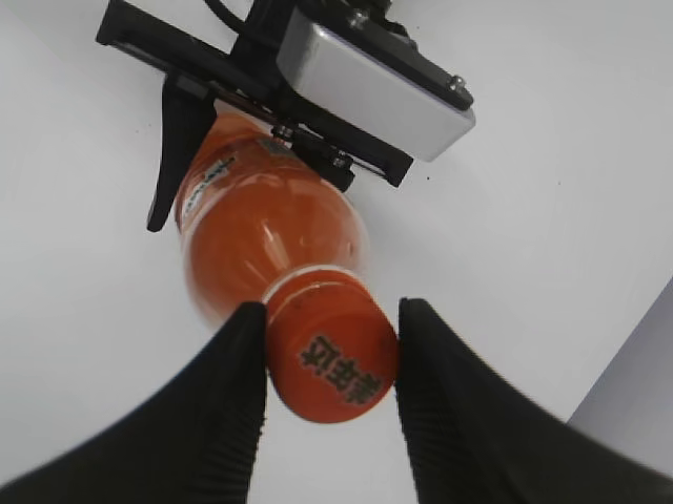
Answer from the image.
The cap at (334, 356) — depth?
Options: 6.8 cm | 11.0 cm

11.0 cm

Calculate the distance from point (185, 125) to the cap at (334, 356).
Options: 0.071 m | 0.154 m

0.154 m

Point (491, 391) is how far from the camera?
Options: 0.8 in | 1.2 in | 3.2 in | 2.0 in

3.2 in

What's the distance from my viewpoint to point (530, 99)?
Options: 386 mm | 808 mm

386 mm

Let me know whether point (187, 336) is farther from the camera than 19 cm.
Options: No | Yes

Yes

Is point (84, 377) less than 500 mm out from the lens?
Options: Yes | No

Yes

